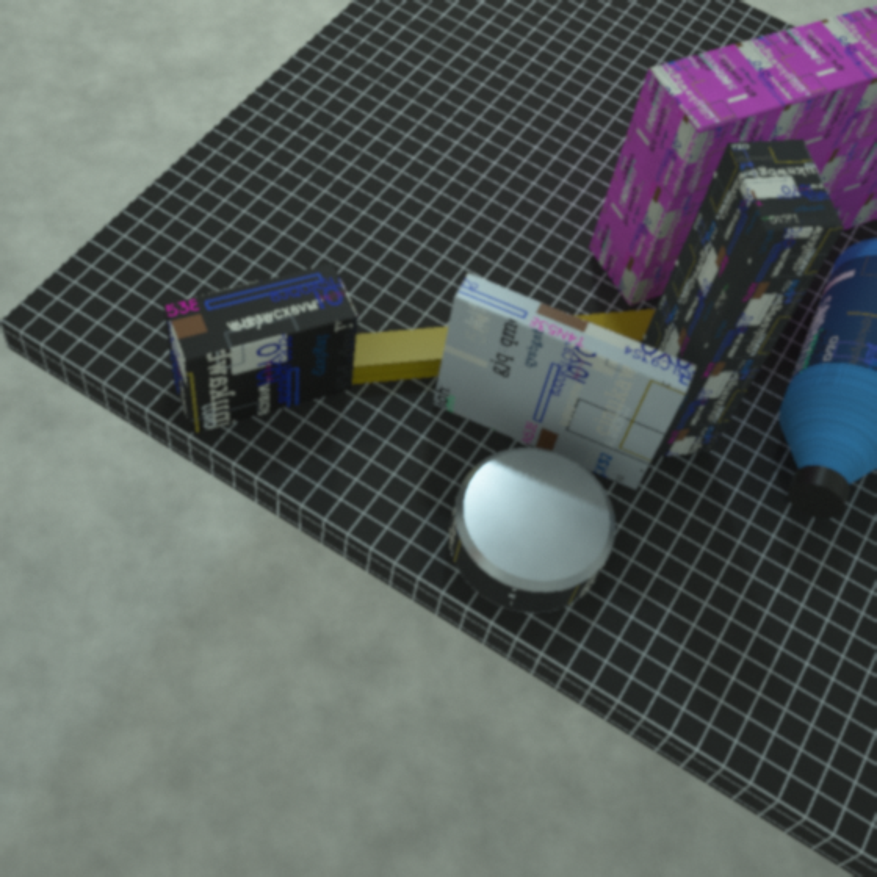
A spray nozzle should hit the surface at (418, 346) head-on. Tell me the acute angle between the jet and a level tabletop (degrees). 90
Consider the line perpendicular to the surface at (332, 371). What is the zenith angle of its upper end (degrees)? 90
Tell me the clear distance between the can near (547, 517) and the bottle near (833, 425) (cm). 10.0
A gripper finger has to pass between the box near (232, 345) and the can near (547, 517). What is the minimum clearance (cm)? 9.3
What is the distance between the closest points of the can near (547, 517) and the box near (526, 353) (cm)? 1.7
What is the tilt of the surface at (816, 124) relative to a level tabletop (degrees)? 90
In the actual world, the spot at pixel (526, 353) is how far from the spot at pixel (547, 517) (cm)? 8.6
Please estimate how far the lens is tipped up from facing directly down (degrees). 32
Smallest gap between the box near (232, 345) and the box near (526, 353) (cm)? 4.8
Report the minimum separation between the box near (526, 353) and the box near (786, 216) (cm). 0.6
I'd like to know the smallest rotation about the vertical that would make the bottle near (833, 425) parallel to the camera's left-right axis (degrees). 65
